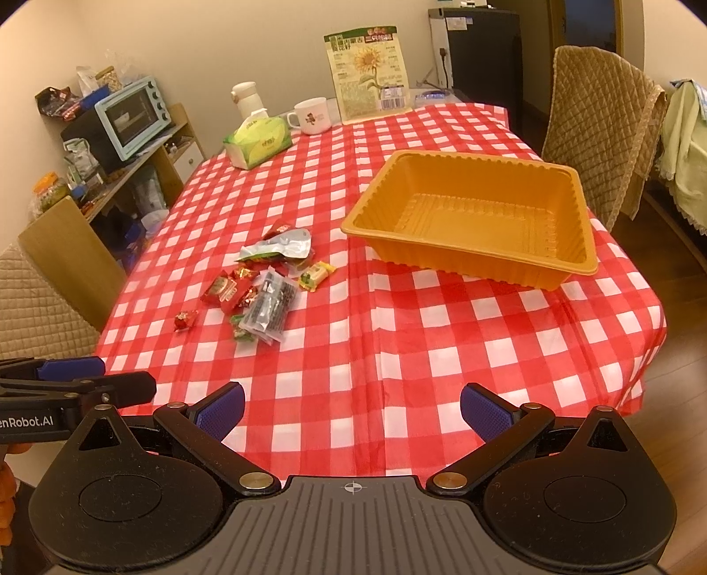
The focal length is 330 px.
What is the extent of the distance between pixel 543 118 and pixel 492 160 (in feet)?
9.40

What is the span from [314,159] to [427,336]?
1.623 feet

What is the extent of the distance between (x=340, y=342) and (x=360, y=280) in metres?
0.08

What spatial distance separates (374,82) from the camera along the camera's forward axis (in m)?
0.71

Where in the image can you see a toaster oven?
(133,117)

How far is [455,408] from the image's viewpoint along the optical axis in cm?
26.9

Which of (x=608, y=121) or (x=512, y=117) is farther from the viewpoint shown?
(x=512, y=117)

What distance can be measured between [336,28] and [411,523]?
1.58 m

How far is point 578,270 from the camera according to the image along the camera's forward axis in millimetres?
251

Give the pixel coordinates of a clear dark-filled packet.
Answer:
(271,306)

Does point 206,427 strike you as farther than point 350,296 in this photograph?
No

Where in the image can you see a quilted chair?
(606, 128)

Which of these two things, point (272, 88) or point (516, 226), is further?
point (272, 88)

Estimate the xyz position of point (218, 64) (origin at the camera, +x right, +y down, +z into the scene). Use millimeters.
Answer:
(-620, -1106, 1122)

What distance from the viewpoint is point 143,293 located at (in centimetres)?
48.0

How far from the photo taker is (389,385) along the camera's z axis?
288 millimetres

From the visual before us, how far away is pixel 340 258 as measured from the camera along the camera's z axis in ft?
1.39

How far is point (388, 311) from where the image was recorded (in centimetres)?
34.5

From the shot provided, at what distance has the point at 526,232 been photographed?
0.39 metres

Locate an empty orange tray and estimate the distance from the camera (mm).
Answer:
[477,212], 429 mm

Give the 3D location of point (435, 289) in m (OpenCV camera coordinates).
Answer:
(0.091, -0.018, 0.358)
